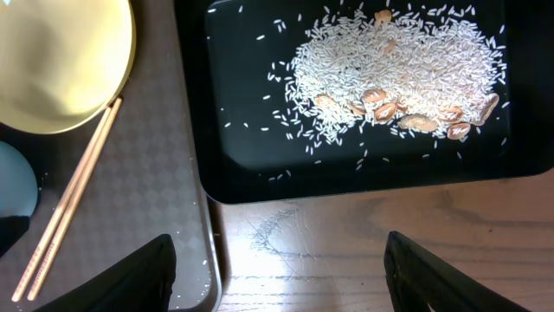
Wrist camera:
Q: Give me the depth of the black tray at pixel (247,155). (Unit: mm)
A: 261 mm
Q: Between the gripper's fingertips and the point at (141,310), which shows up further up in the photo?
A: the gripper's fingertips
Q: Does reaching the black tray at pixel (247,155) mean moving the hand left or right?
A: left
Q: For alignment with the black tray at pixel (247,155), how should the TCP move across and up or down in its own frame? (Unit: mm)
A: 26 mm to the left, 38 mm down
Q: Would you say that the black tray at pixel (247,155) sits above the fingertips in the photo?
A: yes
